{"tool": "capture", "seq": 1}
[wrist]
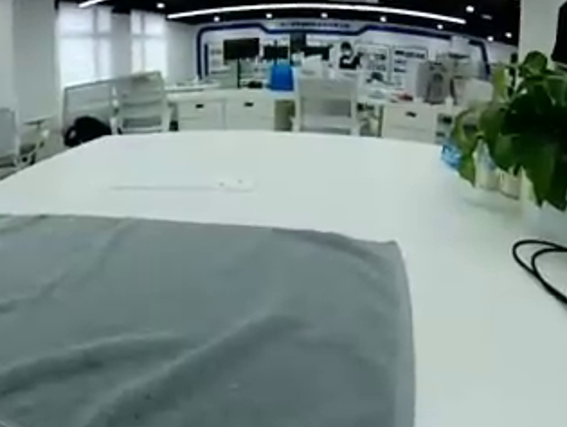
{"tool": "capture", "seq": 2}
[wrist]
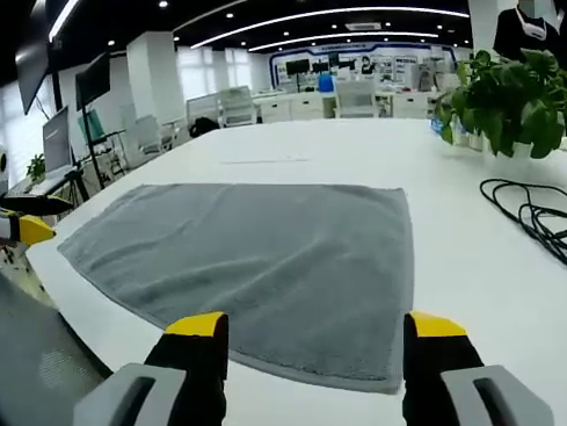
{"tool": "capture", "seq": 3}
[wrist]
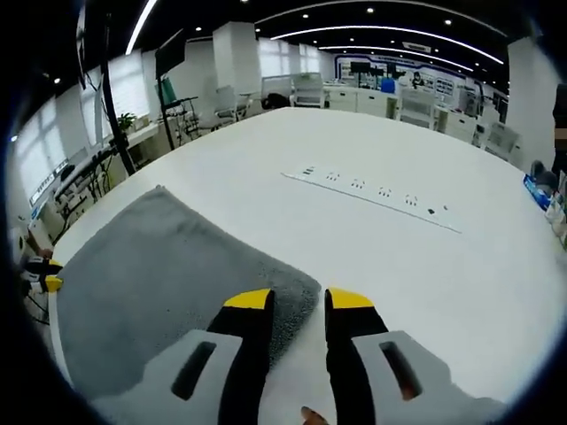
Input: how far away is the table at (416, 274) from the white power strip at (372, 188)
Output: ~0.148 metres
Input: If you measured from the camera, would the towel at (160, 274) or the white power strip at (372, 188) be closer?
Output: the towel
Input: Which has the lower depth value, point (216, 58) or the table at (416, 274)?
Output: the table at (416, 274)
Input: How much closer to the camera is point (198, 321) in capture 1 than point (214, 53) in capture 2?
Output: 5.187 metres
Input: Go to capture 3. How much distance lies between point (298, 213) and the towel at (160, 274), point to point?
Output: ~0.181 metres
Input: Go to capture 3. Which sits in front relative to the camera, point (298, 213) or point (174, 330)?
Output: point (174, 330)
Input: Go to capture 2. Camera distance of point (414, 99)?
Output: ~2.218 metres
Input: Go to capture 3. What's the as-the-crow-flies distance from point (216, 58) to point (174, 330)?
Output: ~4.780 metres
